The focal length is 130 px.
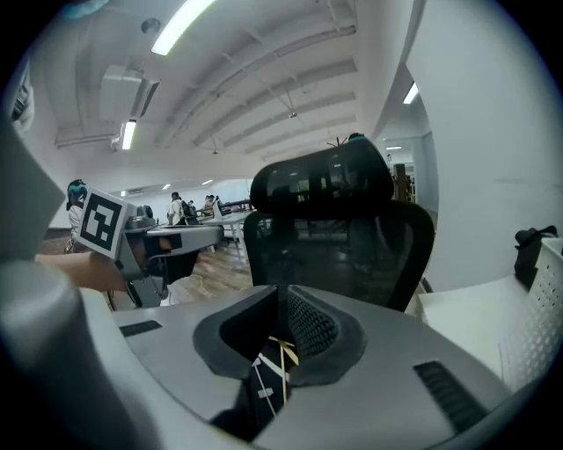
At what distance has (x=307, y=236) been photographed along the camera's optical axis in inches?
15.88

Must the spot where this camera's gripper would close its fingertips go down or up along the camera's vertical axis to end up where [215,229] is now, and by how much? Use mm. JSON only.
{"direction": "up", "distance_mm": 39}

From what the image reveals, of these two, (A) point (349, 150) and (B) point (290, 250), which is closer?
(A) point (349, 150)

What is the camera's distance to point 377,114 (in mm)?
1793

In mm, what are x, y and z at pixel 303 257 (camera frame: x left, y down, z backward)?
(-74, 119, -414)

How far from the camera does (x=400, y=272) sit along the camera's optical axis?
0.865 ft

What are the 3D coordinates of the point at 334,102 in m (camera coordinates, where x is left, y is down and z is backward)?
(-1.823, -3.996, -3.459)

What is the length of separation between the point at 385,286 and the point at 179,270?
470mm

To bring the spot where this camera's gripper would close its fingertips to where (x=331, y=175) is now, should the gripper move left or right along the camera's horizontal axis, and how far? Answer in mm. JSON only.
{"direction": "right", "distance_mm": 134}

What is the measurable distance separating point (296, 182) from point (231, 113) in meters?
5.037

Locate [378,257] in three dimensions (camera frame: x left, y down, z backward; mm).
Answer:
(-254, 95, -296)

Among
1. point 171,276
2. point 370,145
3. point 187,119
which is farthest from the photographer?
point 187,119

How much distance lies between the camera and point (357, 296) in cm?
32.3

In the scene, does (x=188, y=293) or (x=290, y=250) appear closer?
(x=290, y=250)

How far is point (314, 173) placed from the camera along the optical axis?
0.339m

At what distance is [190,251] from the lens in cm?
16.2

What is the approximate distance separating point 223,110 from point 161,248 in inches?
198.84

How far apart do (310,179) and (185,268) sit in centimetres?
34.2

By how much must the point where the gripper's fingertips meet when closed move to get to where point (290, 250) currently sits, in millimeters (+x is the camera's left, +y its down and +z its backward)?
(-40, 48, -331)

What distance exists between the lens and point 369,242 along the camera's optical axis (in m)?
0.309

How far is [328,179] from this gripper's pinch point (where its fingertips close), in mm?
294

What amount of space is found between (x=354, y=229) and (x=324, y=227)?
0.280 ft

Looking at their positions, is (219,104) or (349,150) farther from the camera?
(219,104)

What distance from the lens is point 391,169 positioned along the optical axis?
1934 millimetres

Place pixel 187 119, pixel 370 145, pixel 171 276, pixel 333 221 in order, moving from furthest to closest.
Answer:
pixel 187 119 > pixel 333 221 > pixel 370 145 > pixel 171 276

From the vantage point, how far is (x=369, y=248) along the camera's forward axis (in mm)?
309

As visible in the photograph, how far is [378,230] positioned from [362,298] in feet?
0.649
